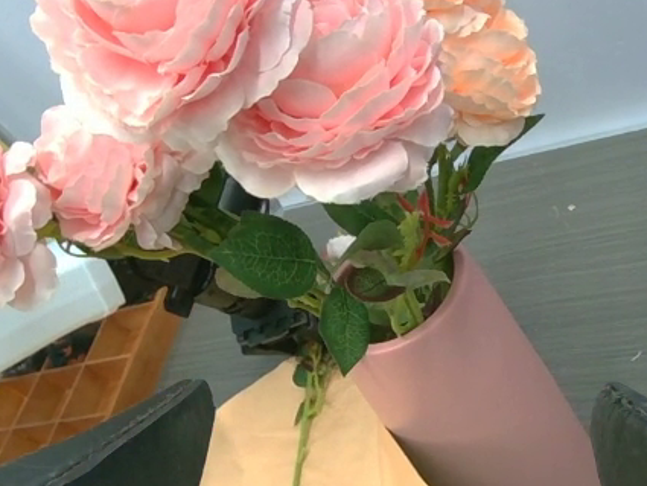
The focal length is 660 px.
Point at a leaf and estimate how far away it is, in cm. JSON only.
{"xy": [267, 255], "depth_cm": 28.3}
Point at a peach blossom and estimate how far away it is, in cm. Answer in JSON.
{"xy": [347, 127], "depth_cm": 18.4}
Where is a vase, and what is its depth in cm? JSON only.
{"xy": [455, 381], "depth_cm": 34.7}
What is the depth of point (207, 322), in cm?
87.0
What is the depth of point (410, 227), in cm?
28.1
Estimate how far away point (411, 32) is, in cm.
19.2
